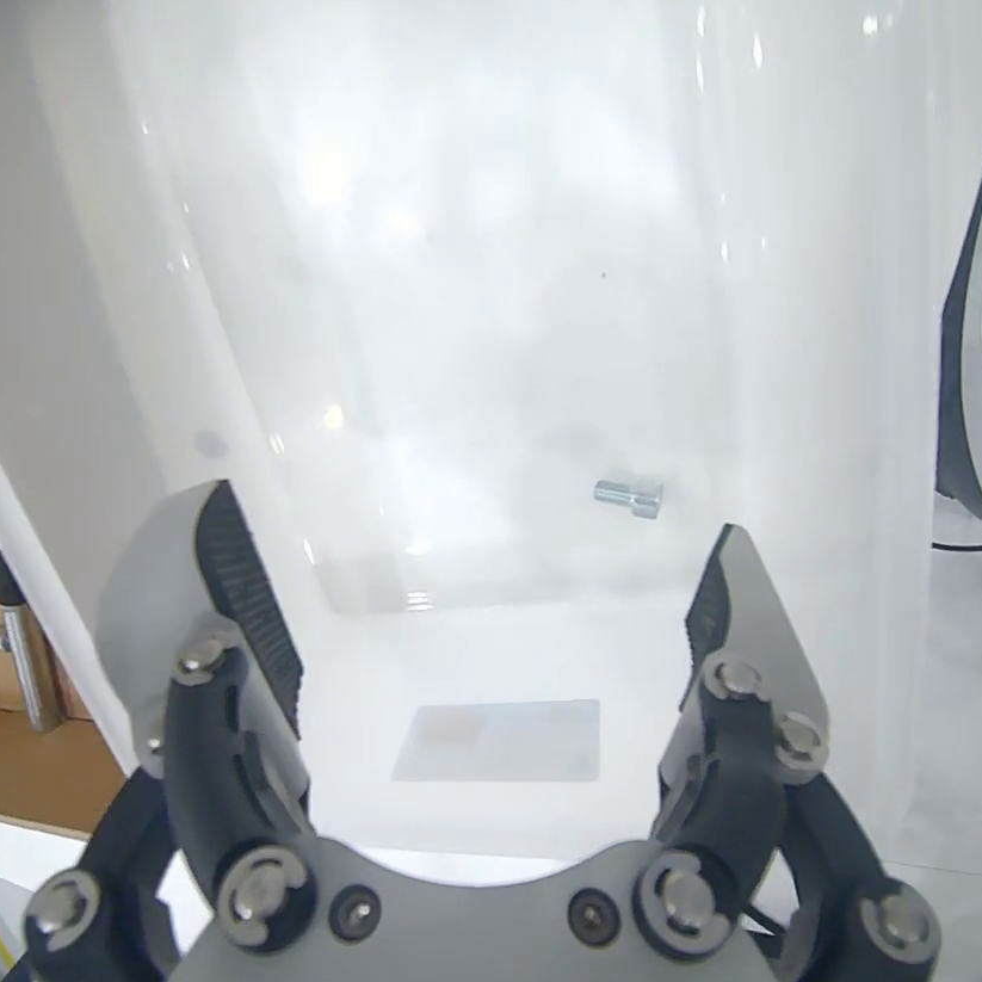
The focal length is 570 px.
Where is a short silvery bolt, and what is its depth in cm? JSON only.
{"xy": [631, 495], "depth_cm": 18.7}
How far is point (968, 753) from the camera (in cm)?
80.4
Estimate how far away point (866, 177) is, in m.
0.137
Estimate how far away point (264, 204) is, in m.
0.179
